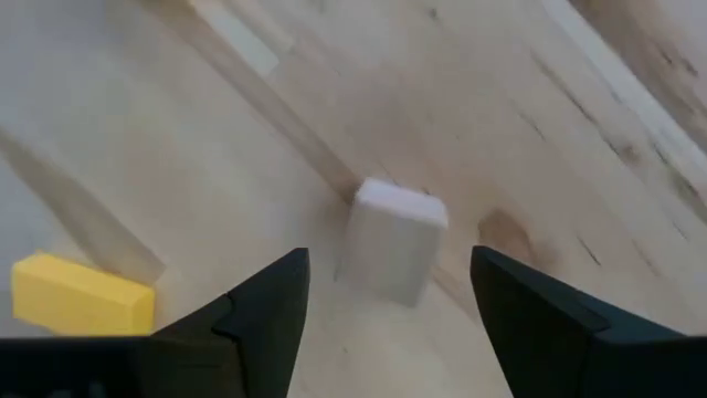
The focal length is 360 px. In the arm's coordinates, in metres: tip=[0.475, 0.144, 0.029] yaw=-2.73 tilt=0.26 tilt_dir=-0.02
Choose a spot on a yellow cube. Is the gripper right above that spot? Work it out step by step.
Yellow cube: pixel (72, 299)
Spot straight below the gripper: (398, 248)
Error right in the picture ≈ -0.142 m
Error up in the picture ≈ -0.036 m
Picture right, in the arm's axes = (cos(yaw), sin(yaw)) = (cos(-2.73), sin(-2.73)) = (-0.916, -0.400)
Picture up, in the arm's axes = (-sin(yaw), cos(yaw)) = (0.400, -0.916)
Move = error right × picture right + error up × picture up = -0.142 × (-0.916, -0.400) + (-0.036) × (0.400, -0.916) = (0.116, 0.090) m
Goal = tip + move = (0.475, 0.144) + (0.116, 0.090) = (0.591, 0.234) m
Length of the move = √(0.116² + 0.090²) = 0.147 m
Lined up (within 0.02 m)? 0.147 ≥ 0.02, so no
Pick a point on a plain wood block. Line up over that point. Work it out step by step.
Plain wood block: pixel (399, 216)
Spot straight below the gripper: (398, 248)
Error right in the picture ≈ 0.001 m
Error up in the picture ≈ 0.012 m
Picture right, in the arm's axes = (cos(yaw), sin(yaw)) = (cos(-2.73), sin(-2.73)) = (-0.916, -0.400)
Picture up, in the arm's axes = (-sin(yaw), cos(yaw)) = (0.400, -0.916)
Move = error right × picture right + error up × picture up = 0.001 × (-0.916, -0.400) + 0.012 × (0.400, -0.916) = (0.004, -0.011) m
Goal = tip + move = (0.475, 0.144) + (0.004, -0.011) = (0.479, 0.133) m
Length of the move = √(0.004² + (-0.011)²) = 0.012 m
Already lined up (within 0.02 m)? 0.012 < 0.02, so yes
